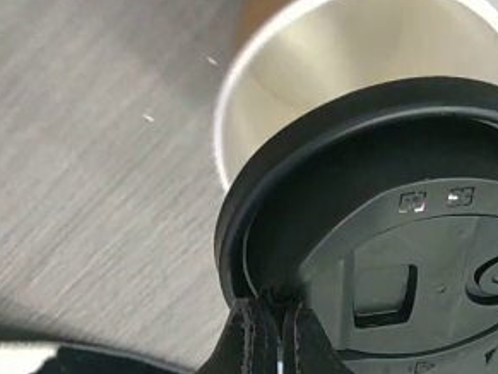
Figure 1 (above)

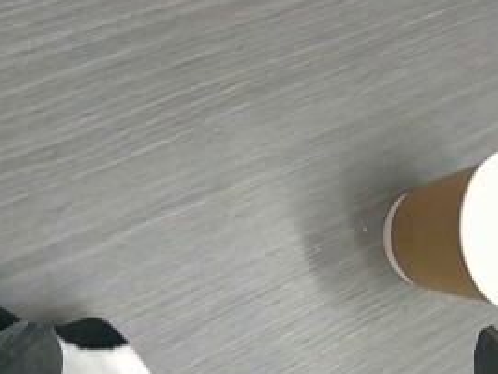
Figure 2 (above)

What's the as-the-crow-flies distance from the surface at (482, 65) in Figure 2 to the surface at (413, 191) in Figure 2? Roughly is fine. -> 5 inches
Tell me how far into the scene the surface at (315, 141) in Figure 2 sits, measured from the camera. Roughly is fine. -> 17 inches
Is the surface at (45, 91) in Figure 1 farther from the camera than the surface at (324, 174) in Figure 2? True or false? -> false
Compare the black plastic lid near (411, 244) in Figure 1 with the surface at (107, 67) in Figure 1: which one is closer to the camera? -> the black plastic lid near (411, 244) in Figure 1
